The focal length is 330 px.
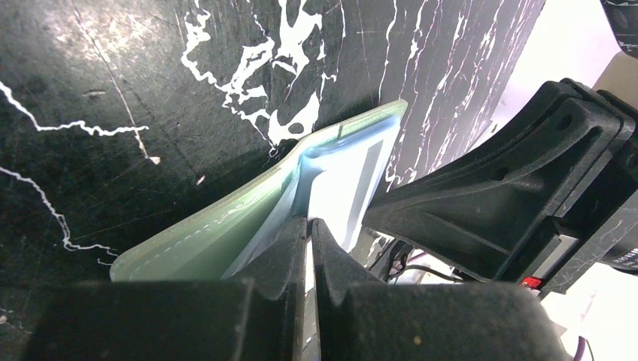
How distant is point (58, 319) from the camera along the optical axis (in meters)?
0.03

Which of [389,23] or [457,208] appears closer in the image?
[389,23]

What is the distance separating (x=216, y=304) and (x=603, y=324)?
1.549ft

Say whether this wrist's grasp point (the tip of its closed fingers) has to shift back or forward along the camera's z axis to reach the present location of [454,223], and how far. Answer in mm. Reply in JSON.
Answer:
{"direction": "forward", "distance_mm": 30}

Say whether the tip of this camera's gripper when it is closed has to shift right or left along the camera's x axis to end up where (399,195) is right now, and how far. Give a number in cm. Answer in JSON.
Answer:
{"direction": "right", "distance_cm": 5.2}

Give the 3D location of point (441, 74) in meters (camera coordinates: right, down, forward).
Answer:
(0.092, -0.078, 0.232)

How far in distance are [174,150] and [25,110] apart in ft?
0.11

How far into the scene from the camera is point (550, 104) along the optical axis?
15.1 centimetres

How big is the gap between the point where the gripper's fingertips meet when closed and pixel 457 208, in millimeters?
86

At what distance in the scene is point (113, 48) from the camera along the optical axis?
6.4 centimetres

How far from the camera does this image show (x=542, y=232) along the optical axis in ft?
0.50

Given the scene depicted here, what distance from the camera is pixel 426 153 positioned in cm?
31.0

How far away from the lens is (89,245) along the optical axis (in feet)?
0.26

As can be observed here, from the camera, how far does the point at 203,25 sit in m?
0.08

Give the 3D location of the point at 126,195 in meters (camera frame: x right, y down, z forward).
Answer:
(-0.047, 0.003, 0.081)

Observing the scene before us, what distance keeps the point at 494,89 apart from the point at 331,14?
1.401ft

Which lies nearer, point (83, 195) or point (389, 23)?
point (83, 195)

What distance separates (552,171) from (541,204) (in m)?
0.02

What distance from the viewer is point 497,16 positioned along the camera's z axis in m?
0.28

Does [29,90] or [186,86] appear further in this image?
[186,86]

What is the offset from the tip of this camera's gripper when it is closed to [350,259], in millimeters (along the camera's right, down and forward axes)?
(13, 4, -56)

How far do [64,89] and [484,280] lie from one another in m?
0.20

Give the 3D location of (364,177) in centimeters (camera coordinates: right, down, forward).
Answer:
(2.7, -0.3, 16.8)

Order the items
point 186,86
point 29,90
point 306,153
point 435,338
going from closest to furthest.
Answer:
point 435,338 → point 29,90 → point 186,86 → point 306,153

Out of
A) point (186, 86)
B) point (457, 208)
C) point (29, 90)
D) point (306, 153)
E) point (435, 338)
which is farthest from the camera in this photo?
point (457, 208)

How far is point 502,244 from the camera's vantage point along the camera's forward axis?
0.563ft

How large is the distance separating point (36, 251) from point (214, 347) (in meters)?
0.07
